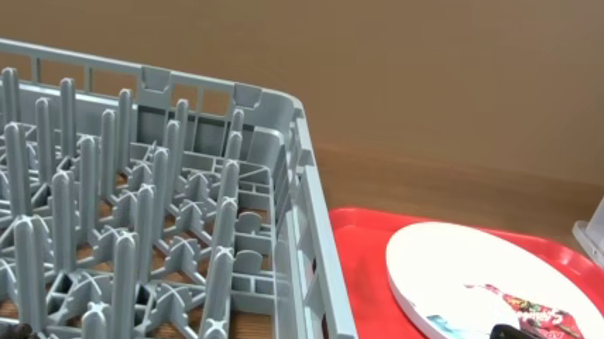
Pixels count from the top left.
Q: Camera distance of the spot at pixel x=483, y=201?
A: 24 in
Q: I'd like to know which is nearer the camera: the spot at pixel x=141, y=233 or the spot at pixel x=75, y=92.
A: the spot at pixel x=141, y=233
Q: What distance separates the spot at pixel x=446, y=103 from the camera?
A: 26 in
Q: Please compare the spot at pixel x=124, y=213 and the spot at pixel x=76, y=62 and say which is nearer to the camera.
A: the spot at pixel x=124, y=213
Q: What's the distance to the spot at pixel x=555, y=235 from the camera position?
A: 22 in
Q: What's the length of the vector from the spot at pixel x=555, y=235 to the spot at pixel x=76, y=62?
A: 22 in
